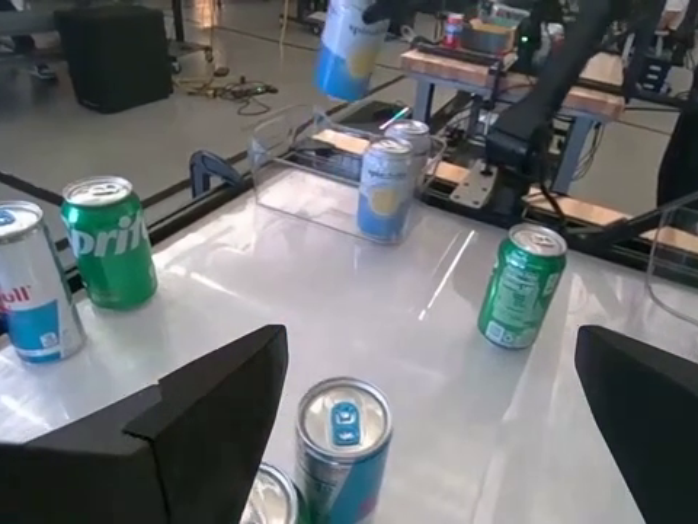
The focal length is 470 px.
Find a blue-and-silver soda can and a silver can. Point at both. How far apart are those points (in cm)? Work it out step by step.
Blue-and-silver soda can: at (352, 38), depth ≈ 48.3 cm
Silver can: at (410, 130), depth ≈ 64.1 cm
Offset in the image plane ≈ 8.2 cm
Depth offset = 64.1 - 48.3 = 15.8 cm
Straight-line distance = sqrt(offset in the image plane^2 + depth offset^2) = sqrt(8.2^2 + 15.8^2) = 17.8 cm
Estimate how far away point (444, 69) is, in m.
1.780
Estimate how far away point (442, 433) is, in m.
0.406
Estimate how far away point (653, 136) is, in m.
3.776
